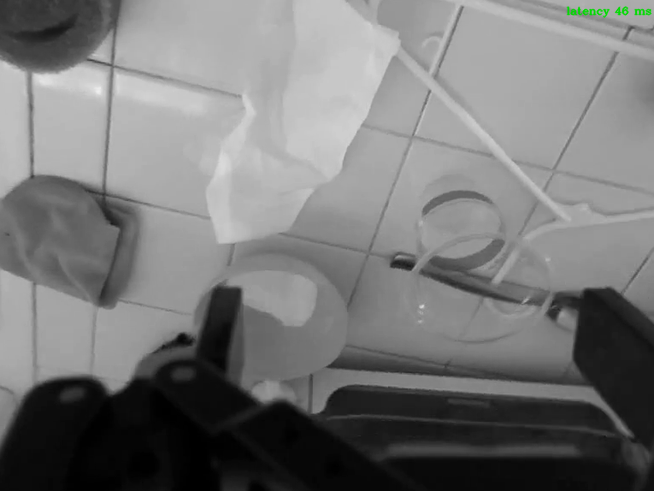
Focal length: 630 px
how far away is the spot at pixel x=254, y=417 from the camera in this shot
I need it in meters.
0.095 meters
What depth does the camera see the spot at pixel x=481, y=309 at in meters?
0.569 meters
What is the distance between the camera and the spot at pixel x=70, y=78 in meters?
0.441 meters
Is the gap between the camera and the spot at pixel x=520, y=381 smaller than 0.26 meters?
no
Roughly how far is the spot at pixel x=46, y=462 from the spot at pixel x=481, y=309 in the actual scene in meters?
0.512 meters
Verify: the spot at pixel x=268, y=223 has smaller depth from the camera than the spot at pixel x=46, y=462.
no
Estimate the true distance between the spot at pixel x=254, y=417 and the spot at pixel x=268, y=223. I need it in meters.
0.395 meters
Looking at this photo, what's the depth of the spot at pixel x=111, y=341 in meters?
0.594 meters
